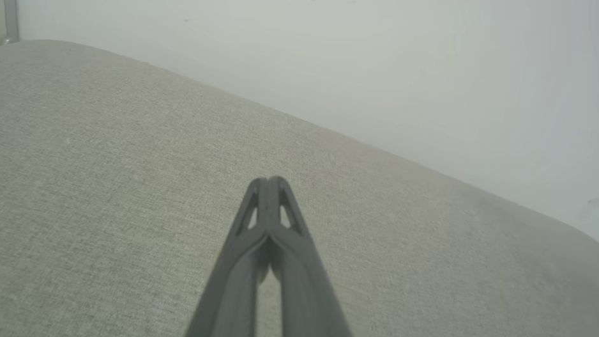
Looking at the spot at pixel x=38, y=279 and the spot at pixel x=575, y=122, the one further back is the spot at pixel x=575, y=122.
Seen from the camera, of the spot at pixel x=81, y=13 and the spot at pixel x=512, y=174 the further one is the spot at pixel x=512, y=174.
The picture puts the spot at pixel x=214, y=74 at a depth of 26.1 inches.
